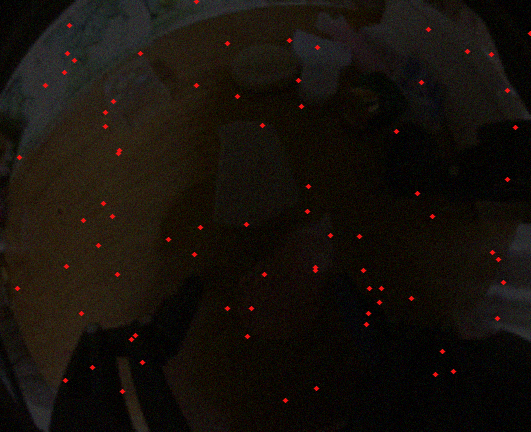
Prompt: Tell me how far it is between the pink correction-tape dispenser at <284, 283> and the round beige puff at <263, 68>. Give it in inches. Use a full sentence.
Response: A string stretched from the pink correction-tape dispenser at <284, 283> to the round beige puff at <263, 68> would measure 5.8 in.

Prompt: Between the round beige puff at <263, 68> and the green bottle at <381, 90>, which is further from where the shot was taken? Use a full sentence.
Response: Depth comparison of the green bottle at <381, 90> and the round beige puff at <263, 68>: the farther is the round beige puff.

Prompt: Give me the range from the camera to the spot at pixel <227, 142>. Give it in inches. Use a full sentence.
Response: The spot at pixel <227, 142> lies at roughly 4.1 in from the camera.

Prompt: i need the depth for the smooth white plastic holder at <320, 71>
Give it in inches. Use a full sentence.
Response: The distance from the camera to the smooth white plastic holder at <320, 71> comes out to 4.7 in.

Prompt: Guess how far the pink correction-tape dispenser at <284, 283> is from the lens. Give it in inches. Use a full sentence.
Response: In this image, the depth of the pink correction-tape dispenser at <284, 283> is roughly 4.3 in.

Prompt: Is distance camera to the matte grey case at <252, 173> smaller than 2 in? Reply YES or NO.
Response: NO

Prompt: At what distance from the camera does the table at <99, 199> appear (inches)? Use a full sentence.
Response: The distance from the camera to the table at <99, 199> comes out to 4.8 in.

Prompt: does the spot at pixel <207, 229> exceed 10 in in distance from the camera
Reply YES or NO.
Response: NO

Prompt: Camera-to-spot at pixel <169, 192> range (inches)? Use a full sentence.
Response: From the lens, the spot at pixel <169, 192> is about 5.0 in away.

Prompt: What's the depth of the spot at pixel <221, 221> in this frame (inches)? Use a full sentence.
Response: The spot at pixel <221, 221> sits 4.0 in from the camera.

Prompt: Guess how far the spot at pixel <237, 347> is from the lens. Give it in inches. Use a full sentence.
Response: From the lens, the spot at pixel <237, 347> is about 4.7 in away.

